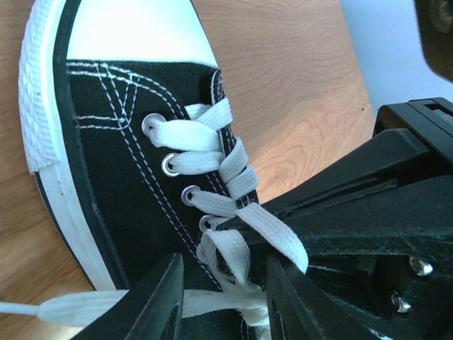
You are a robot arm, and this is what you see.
How far is the shoe at [137, 159] from the end effector fingertips? Answer in millimeters. A rough figure will do. Say it as you would aloud. Answer: fifty-one millimetres
